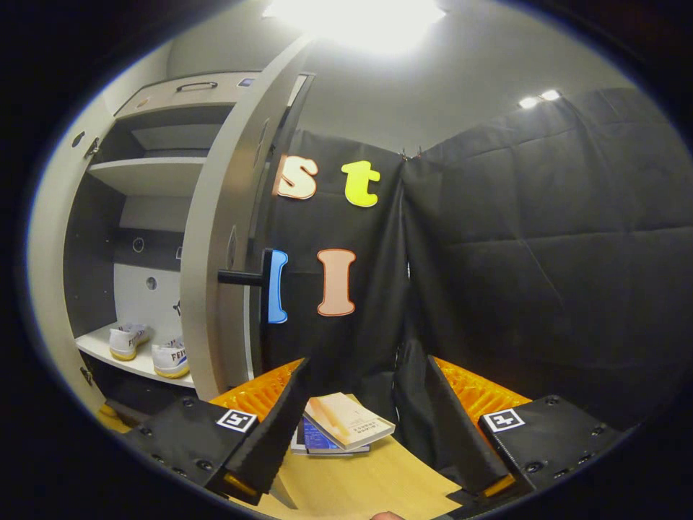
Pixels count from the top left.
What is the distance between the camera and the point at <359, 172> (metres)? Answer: Approx. 1.103 metres.
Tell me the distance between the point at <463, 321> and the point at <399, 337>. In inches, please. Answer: Approx. 15.3 inches.
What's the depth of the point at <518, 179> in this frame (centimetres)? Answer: Approx. 51.0 centimetres.
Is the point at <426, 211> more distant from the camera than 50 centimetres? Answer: Yes.
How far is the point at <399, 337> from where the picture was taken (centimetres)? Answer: Approx. 101.7 centimetres.
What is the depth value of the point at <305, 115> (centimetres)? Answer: Approx. 99.1 centimetres.
